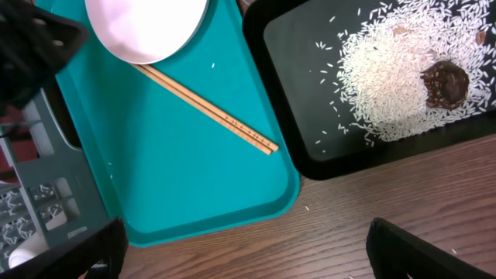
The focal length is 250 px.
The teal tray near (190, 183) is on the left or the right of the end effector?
Easy: left.

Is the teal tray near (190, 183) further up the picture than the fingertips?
Yes.

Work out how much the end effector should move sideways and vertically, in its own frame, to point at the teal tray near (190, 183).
In the gripper's own frame, pointing the fingers straight at the teal tray near (190, 183) calls for a shift of 7.7 centimetres left and 12.7 centimetres down.

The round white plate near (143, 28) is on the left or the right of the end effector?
Easy: left.

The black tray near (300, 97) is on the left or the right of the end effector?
Easy: right.

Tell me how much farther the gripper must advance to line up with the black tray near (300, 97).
That'd be 19.9 centimetres.

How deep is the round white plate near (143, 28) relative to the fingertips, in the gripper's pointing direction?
Close to 28.4 centimetres.

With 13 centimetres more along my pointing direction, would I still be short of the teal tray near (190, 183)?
Yes.

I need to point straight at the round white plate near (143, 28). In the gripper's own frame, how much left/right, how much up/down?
The gripper should go 13.5 centimetres left and 6.6 centimetres up.

